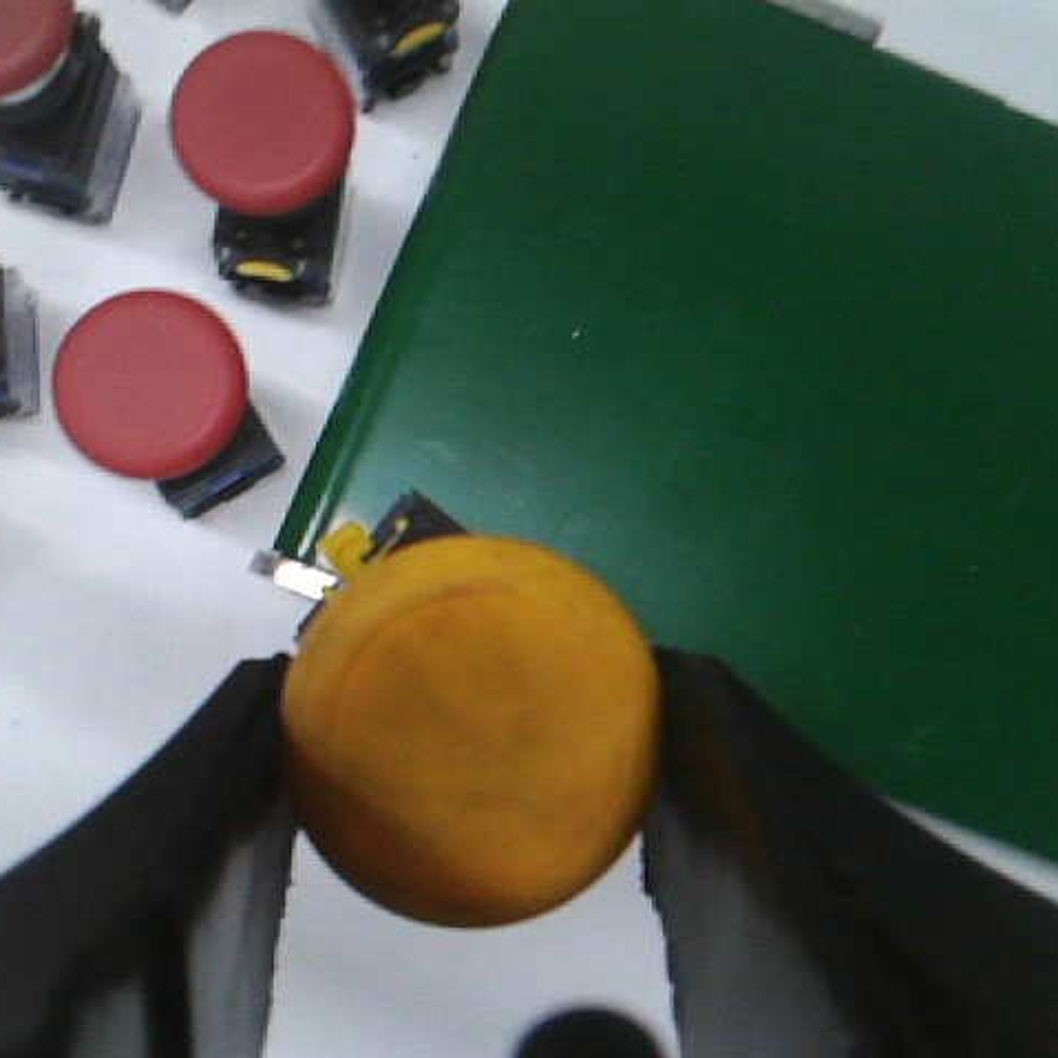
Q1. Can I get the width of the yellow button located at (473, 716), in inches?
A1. Somewhere near 1.5 inches.

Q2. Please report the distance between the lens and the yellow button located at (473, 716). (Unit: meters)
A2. That's 0.106 meters.

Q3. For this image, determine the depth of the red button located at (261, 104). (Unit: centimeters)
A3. The red button located at (261, 104) sits about 22.4 centimeters away.

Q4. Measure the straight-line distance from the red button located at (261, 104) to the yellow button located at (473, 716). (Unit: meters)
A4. Straight line: 0.160 meters.

